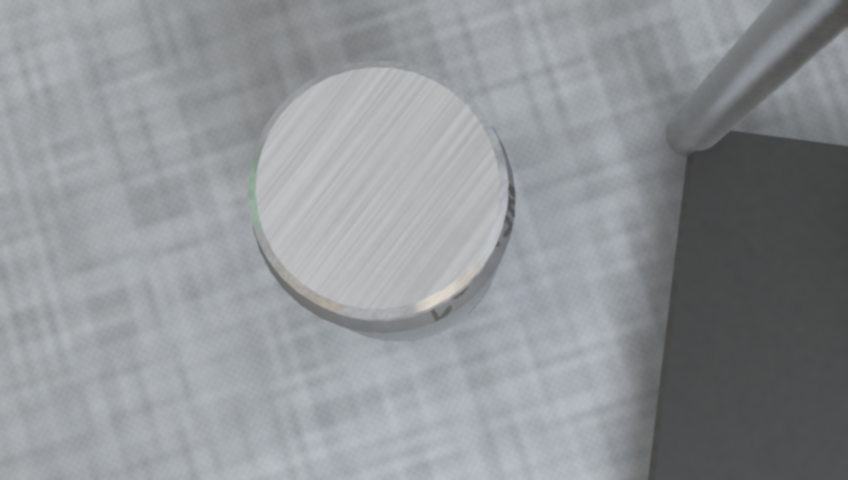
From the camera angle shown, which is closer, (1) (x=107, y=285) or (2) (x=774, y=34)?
(2) (x=774, y=34)

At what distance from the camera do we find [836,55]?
0.37m

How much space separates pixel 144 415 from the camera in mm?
364

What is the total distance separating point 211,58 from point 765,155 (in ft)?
0.55

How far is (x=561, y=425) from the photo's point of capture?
361 millimetres

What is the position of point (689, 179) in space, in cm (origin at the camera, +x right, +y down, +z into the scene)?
(7.7, -1.8, 35.8)

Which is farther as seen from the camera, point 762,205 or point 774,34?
point 762,205

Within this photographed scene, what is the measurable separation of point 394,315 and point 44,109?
0.17 meters

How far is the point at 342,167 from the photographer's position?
0.26 meters

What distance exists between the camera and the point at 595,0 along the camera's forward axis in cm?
37.4

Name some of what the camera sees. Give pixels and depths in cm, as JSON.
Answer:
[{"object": "jar", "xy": [382, 200], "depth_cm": 26.0}]

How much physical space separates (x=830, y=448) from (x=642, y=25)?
0.444 feet

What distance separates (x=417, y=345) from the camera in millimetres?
364

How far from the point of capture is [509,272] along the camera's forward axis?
0.37m

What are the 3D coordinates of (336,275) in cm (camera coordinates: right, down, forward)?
(-1.8, 0.7, 25.8)

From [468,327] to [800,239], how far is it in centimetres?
9.9

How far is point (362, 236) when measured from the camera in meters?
0.26
